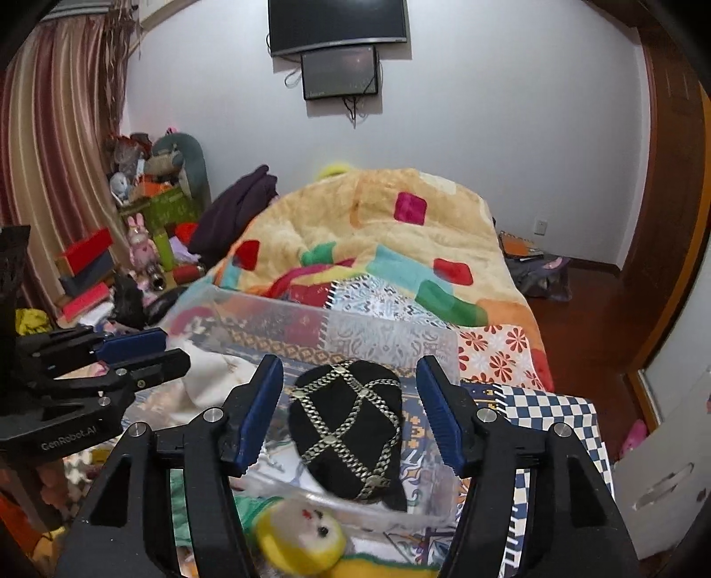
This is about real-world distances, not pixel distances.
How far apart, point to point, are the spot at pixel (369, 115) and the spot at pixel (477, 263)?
111.2 cm
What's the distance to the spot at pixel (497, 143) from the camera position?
117.9 cm
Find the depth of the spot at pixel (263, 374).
10.0 cm
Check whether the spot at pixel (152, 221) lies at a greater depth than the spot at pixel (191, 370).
yep
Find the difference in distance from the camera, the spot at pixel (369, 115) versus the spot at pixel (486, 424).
116.7 cm
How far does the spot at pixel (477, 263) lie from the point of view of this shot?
58.6 cm
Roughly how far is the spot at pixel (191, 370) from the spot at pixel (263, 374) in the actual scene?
11.6 cm
